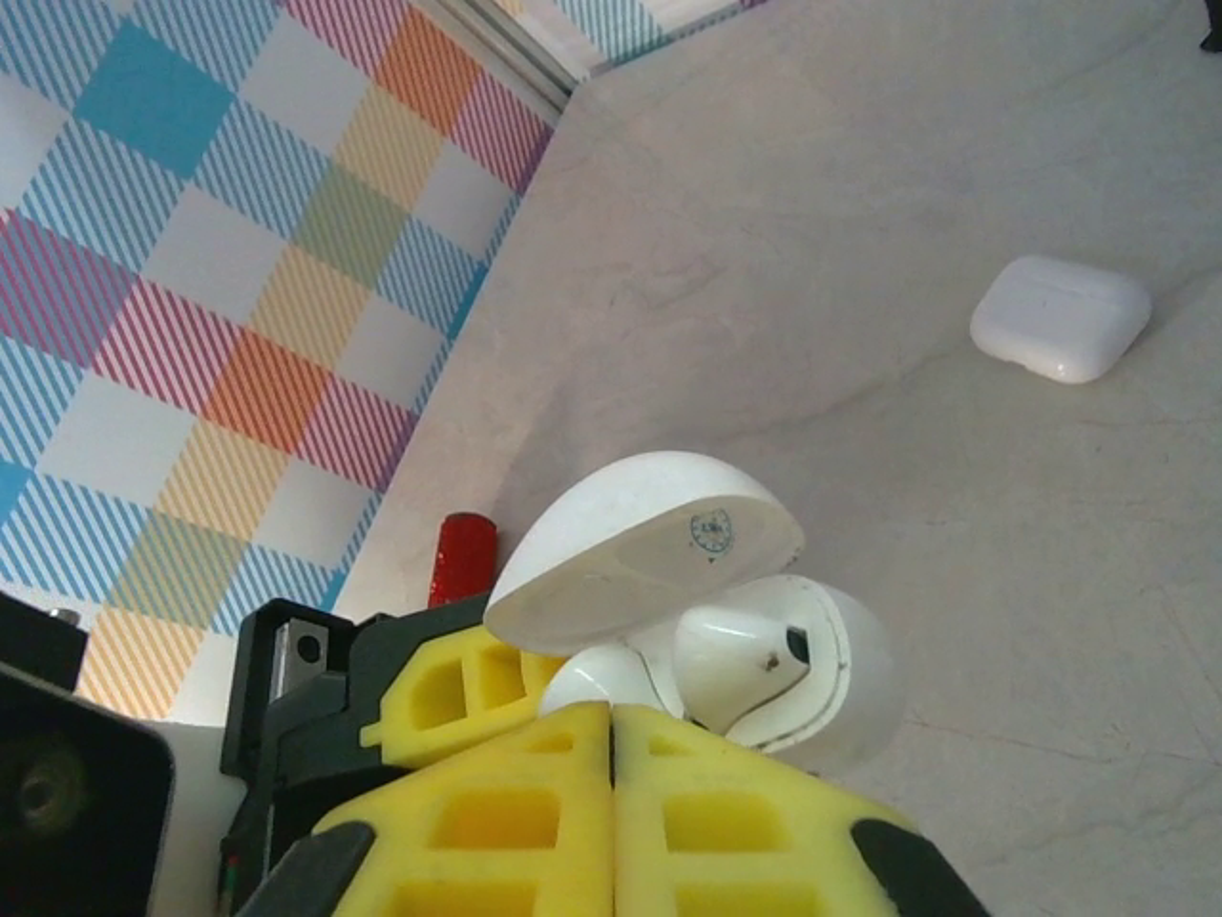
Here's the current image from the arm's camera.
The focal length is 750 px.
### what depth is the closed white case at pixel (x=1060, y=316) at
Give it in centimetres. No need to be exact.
~29 centimetres

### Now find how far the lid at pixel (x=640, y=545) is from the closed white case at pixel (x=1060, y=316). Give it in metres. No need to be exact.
~0.27 metres

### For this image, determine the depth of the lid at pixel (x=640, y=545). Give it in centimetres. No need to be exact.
~9 centimetres

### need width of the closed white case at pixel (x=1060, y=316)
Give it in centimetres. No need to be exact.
~6 centimetres

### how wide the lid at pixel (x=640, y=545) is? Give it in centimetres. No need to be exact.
~2 centimetres

